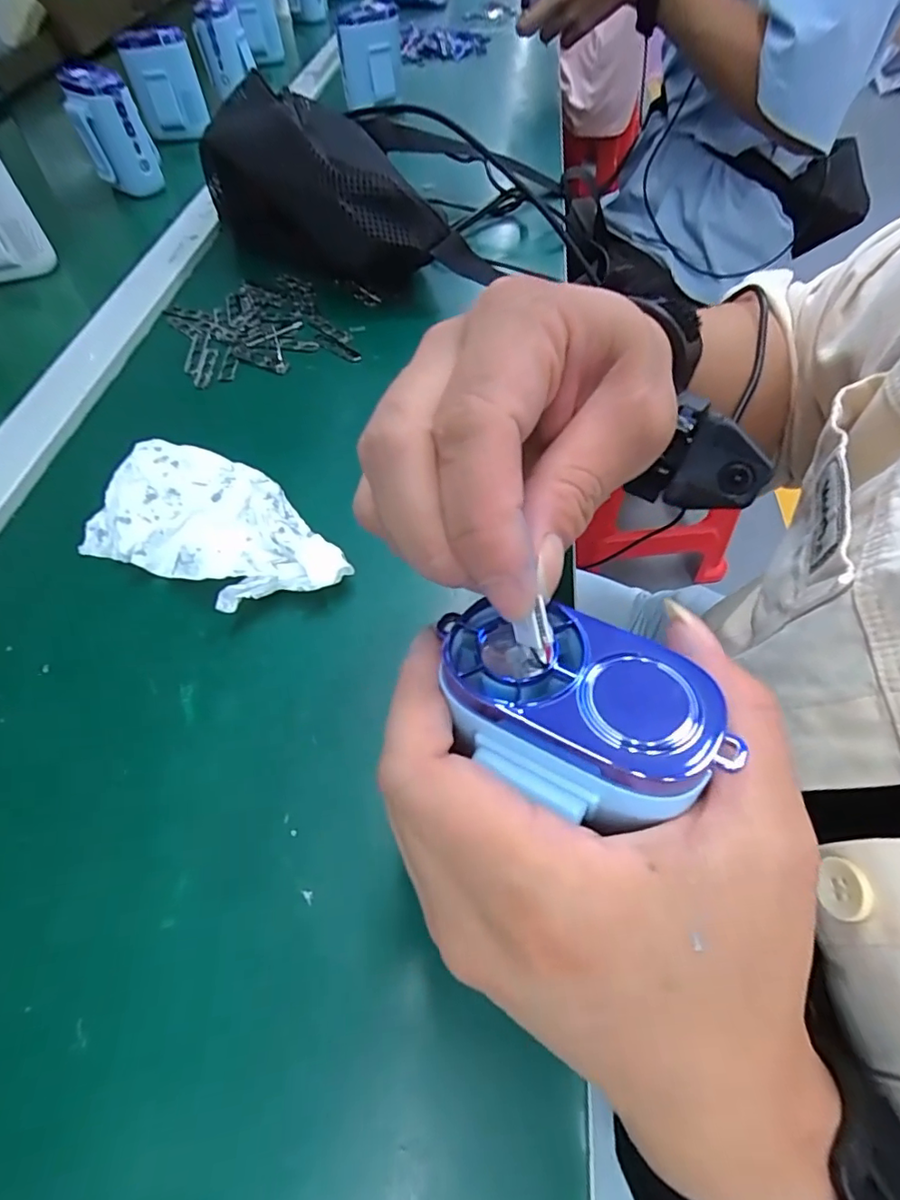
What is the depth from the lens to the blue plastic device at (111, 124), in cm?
50.6
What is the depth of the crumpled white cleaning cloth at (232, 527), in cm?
26.5
